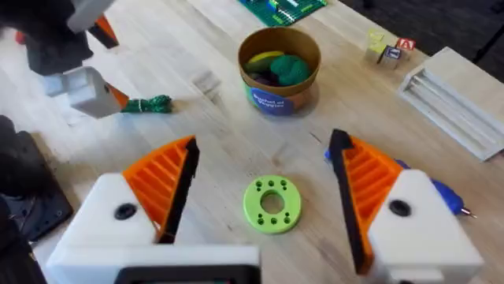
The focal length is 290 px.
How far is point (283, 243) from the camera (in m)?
0.42
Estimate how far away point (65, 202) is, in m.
0.46
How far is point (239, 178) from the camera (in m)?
0.48
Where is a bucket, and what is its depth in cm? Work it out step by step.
Position in the image: (279, 101)
Edges: (279, 27), (279, 114)
Apparent size = 114 - 27 = 87 px
Physical size: about 15.7 cm
Depth = focal length * physical size / apparent size = 290 * 15.7 / 87 = 52.3 cm
